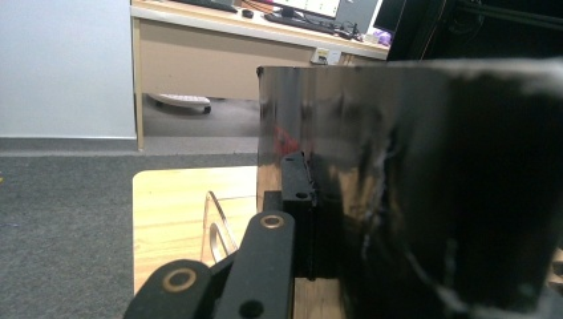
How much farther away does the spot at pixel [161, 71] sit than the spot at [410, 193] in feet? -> 4.6 ft.
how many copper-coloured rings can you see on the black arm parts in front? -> two
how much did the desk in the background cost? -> i can't tell the desk's price from a photo.
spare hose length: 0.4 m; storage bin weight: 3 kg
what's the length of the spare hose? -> 0.4 m
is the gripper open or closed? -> i can't tell for sure, since the big dark shiny thing hides part of the gripper.
